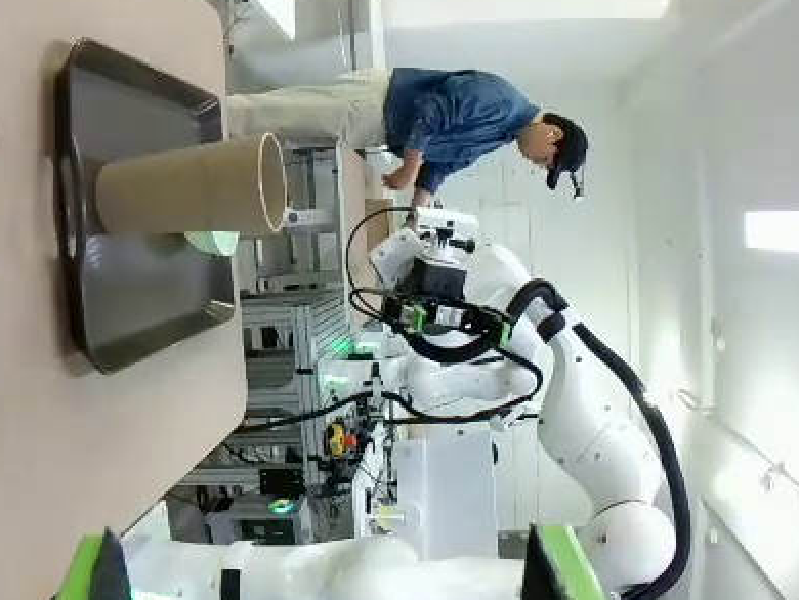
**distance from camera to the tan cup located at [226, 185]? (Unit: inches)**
Its depth is about 23.3 inches.

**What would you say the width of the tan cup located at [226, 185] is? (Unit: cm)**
About 7.0 centimetres.

